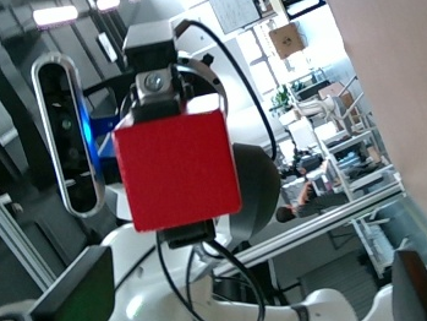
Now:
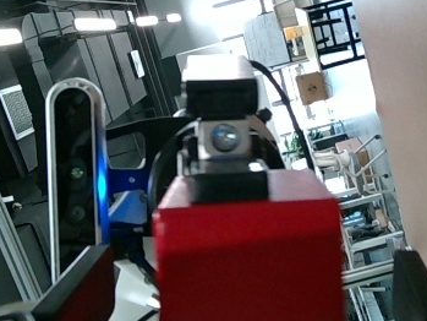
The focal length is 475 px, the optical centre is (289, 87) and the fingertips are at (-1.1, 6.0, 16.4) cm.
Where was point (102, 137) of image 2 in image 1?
[80, 96]
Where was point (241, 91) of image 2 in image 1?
[163, 49]
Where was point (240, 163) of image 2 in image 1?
[165, 96]
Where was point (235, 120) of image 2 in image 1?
[161, 69]
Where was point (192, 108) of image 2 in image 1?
[132, 66]
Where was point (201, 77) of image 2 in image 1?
[135, 44]
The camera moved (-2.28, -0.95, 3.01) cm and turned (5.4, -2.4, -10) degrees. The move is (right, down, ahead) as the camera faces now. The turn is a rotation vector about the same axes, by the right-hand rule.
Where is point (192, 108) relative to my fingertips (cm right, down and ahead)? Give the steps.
Same point in image 1: (132, 66)
Lens distortion: small
Corrected for the turn = (132, 66) rotated by (-5.4, 2.4, 10) degrees = (156, 86)
Parallax in x = 156 − 192 = -36 px
Pixels from centre = 156 − 289 = -133 px
Depth = (focal length × move right − pixels from centre × move ahead) ÷ parallax = (475 × (-2.28) − (-133) × 3.01) ÷ (-36) = (-1083 − (-400.33)) ÷ (-36) = -682.67 ÷ (-36) = 19.0 cm
Right of the camera = (x − centre x) × depth ÷ focal length = (192 − 289) × 19.0 ÷ 475 = -3.9 cm
Down from the camera = (y − centre y) × depth ÷ focal length = (108 − 87) × 19.0 ÷ 475 = 0.8 cm
From the fingertips = (right, down, depth) − fingertips = (-3.9, 0.8, 19.0) − (-1.1, 6.0, 16.4) = (-2.8, -5.2, 2.6) cm
Between the fingers? no
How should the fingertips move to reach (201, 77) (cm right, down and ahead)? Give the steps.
Same point in image 1: (135, 44)
Lens distortion: small
Corrected for the turn = (135, 44) rotated by (-5.4, 2.4, 10) degrees = (163, 65)
Parallax in x = 163 − 201 = -38 px
Pixels from centre = 163 − 289 = -126 px
Depth = (focal length × move right − pixels from centre × move ahead) ÷ parallax = (475 × (-2.28) − (-126) × 3.01) ÷ (-38) = (-1083 − (-379.26)) ÷ (-38) = -703.74 ÷ (-38) = 18.5 cm
Right of the camera = (x − centre x) × depth ÷ focal length = (201 − 289) × 18.5 ÷ 475 = -3.4 cm
Down from the camera = (y − centre y) × depth ÷ focal length = (77 − 87) × 18.5 ÷ 475 = -0.4 cm
From the fingertips = (right, down, depth) − fingertips = (-3.4, -0.4, 18.5) − (-1.1, 6.0, 16.4) = (-2.3, -6.4, 2.1) cm
Between the fingers? no
